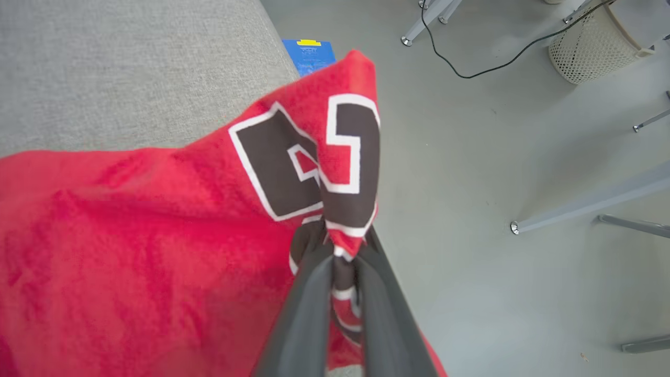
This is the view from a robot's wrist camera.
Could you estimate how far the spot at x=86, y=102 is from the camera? 0.151 m
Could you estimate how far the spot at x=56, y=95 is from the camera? 0.146 m
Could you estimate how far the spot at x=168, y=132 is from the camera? 0.166 m
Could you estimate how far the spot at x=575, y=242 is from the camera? 0.842 m
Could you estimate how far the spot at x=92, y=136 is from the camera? 0.147 m
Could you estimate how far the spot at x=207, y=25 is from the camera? 0.208 m
